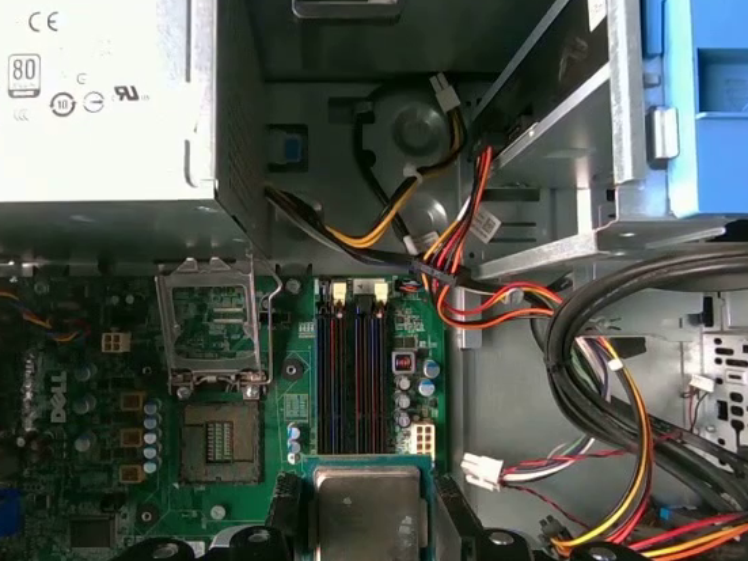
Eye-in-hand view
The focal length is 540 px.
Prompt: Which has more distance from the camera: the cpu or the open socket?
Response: open socket

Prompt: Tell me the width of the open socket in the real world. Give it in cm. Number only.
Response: 4.1

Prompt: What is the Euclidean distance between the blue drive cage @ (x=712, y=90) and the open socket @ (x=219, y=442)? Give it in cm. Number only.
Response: 24.4

